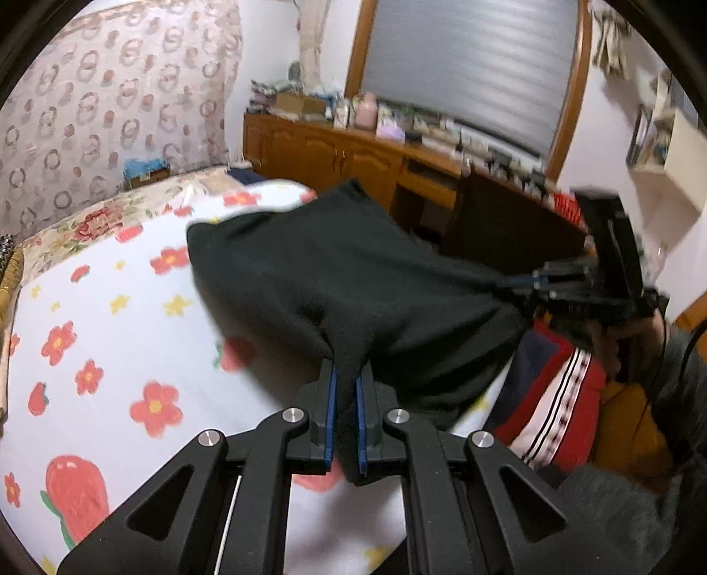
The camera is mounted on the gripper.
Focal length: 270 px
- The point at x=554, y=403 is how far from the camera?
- 43.6 centimetres
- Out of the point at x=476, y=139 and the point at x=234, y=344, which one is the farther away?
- The point at x=476, y=139
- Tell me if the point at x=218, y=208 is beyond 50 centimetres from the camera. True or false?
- False
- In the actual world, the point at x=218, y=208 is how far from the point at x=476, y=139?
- 152.2 centimetres
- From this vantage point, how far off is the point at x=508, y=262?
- 73.3 centimetres
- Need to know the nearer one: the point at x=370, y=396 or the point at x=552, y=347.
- The point at x=370, y=396
